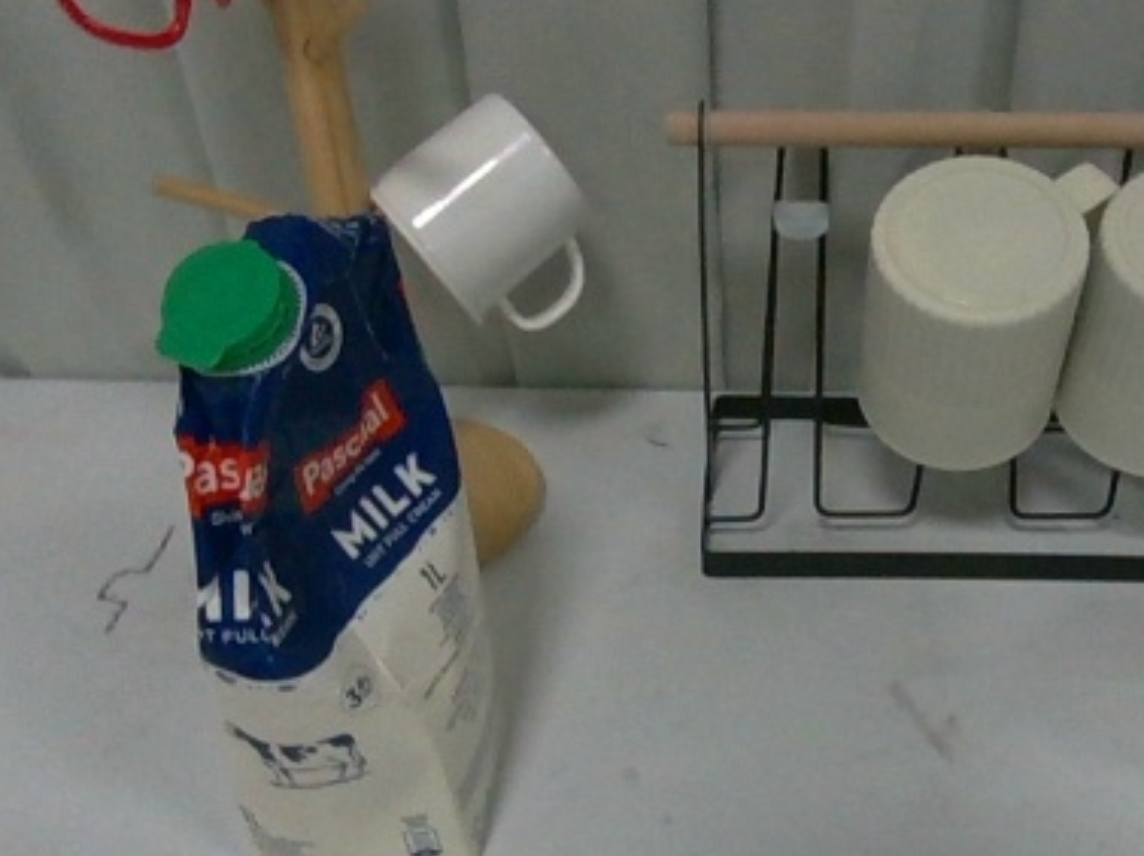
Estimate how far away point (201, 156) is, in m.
0.548
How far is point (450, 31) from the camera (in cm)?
50.8
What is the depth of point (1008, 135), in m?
0.494
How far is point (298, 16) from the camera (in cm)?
41.5
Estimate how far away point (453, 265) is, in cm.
47.8
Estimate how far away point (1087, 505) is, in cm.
54.3
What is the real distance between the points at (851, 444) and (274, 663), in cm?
28.3
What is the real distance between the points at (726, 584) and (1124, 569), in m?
0.191
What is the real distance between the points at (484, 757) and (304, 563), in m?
0.106
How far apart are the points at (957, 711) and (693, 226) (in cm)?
23.7
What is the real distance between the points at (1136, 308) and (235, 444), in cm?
29.6
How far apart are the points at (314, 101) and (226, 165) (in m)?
0.133
